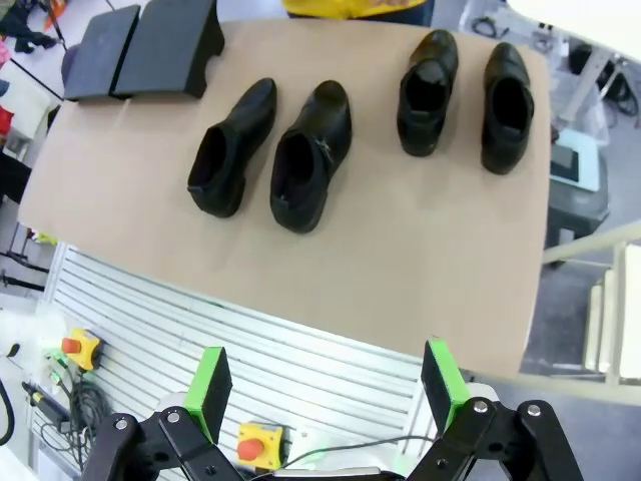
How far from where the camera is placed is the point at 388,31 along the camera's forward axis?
618 millimetres

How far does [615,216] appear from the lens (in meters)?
1.217

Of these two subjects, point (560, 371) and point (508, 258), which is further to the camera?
point (560, 371)

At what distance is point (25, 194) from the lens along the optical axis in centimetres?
76.3

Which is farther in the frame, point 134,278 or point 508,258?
point 134,278

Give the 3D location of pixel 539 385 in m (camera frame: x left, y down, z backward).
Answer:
(-0.609, 0.381, -0.833)

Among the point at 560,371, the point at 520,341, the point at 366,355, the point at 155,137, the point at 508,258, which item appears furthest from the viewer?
the point at 560,371

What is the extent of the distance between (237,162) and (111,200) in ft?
1.094

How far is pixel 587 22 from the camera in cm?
52.2

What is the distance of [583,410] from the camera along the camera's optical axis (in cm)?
107.6

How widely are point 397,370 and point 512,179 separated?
0.376 m

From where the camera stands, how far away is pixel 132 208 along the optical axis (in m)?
0.648

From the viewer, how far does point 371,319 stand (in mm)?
509

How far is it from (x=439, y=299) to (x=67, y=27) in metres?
4.259

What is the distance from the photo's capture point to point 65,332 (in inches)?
29.92

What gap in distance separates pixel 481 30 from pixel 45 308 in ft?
6.932

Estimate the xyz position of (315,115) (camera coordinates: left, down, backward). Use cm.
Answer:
(0.7, -20.5, -53.7)
